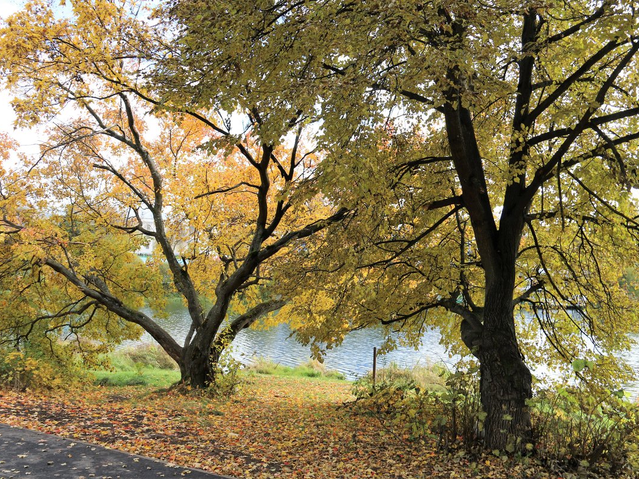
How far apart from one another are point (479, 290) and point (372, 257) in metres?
2.35

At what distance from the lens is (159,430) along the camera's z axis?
23.5 ft

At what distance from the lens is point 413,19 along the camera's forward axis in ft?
13.9

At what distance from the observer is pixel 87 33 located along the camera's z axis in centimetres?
814

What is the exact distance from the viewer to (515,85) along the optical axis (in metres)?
6.65

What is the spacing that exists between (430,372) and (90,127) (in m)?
11.4

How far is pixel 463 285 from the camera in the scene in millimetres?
7075

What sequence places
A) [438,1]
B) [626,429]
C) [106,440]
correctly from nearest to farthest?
[438,1], [626,429], [106,440]

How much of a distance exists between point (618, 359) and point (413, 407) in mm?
3756

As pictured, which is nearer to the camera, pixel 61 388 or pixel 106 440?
pixel 106 440

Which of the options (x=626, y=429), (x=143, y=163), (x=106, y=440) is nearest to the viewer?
(x=626, y=429)

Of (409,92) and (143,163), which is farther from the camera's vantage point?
(143,163)

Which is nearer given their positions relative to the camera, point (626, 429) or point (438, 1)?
point (438, 1)

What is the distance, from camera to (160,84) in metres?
7.19

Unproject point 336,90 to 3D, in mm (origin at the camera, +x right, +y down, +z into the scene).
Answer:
(155, -1364, 4275)

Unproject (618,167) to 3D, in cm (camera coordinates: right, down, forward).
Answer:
(359, -87, 552)

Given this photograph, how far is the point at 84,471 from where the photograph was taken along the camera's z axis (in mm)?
5131

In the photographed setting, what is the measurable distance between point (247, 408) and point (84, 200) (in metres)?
6.81

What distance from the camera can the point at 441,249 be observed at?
682cm

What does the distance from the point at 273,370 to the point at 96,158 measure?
9.77 meters

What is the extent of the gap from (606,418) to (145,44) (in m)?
8.94

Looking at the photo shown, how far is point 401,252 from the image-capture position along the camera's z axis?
681cm

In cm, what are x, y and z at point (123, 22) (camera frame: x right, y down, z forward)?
(-346, -383, 838)
